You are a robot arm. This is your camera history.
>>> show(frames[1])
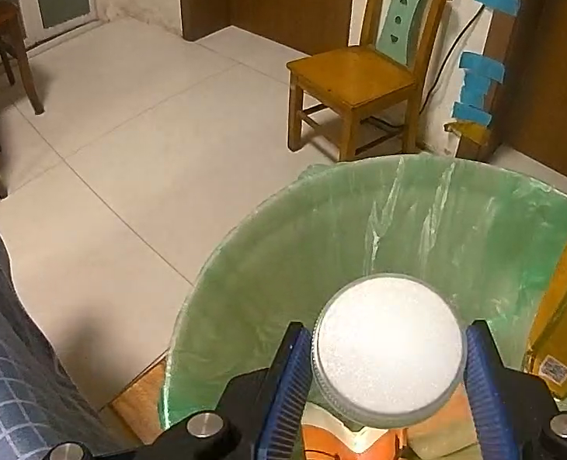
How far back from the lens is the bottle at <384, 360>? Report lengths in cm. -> 10.5
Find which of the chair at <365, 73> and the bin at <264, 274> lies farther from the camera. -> chair
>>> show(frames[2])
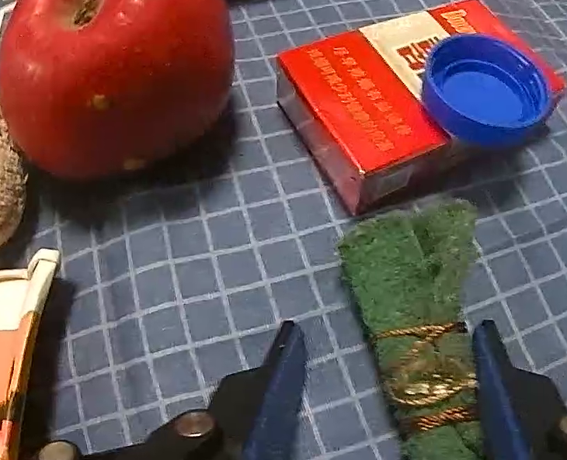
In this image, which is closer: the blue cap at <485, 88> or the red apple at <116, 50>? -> red apple
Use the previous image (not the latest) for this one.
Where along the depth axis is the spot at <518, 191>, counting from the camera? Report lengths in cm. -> 22.2
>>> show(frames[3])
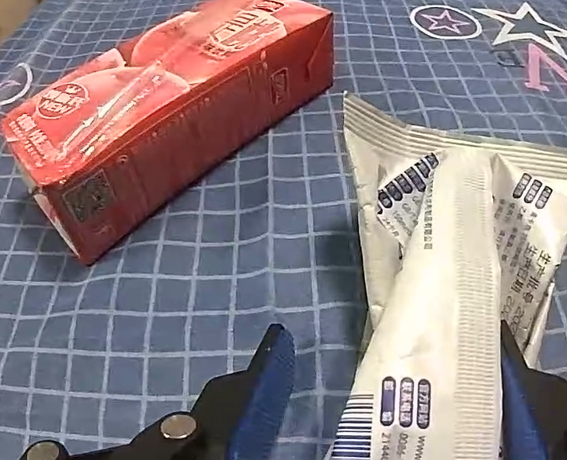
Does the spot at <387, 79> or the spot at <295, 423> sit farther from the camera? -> spot at <387, 79>
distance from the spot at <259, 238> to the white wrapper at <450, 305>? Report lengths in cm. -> 7.5
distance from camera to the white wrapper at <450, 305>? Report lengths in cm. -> 9.3
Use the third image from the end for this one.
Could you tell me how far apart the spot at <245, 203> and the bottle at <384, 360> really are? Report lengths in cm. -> 112.4
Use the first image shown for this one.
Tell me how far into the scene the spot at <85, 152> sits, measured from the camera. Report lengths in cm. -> 140.0
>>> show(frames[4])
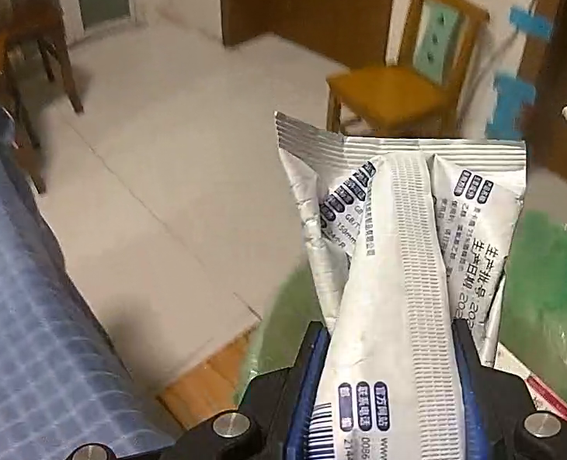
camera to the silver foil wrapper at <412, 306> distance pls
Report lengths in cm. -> 9.7
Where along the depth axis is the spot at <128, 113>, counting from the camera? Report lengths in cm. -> 167.3
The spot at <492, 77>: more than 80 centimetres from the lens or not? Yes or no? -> yes
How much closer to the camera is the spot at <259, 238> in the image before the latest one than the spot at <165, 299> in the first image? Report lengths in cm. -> 87.3
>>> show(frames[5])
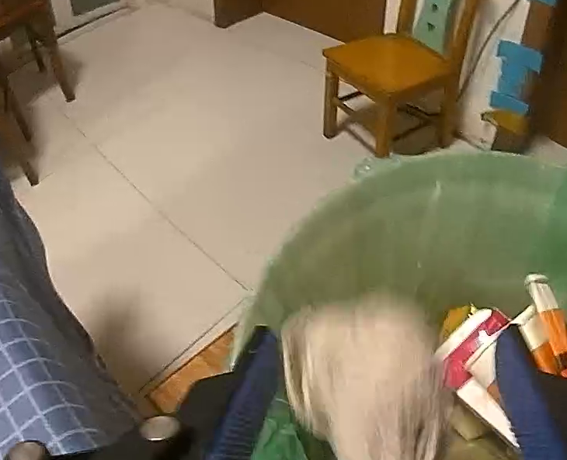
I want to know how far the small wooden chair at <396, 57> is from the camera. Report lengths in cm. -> 113.4
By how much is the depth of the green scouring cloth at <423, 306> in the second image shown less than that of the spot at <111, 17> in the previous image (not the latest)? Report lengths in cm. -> 207.7
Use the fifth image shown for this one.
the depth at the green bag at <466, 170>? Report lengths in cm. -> 22.5
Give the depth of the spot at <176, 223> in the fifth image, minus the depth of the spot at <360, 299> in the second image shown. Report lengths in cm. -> 106.4
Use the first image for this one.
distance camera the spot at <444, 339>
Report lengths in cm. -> 10.6
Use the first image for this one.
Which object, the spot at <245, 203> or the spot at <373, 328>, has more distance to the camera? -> spot at <245, 203>
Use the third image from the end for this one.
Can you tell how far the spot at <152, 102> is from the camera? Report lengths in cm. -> 14.6
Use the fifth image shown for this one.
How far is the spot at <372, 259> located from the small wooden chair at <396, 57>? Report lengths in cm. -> 103.2
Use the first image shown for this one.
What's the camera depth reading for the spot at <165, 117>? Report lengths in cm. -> 150.5
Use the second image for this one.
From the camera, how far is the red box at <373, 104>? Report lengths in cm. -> 14.0
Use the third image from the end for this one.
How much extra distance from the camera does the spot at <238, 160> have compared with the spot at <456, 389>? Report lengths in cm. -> 9.5
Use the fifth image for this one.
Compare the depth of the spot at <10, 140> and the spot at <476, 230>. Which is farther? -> spot at <10, 140>
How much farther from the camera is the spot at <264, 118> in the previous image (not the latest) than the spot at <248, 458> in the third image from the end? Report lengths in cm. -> 152.7
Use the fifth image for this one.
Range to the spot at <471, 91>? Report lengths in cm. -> 117.3
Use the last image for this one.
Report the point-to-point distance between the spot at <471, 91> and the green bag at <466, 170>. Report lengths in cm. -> 108.9
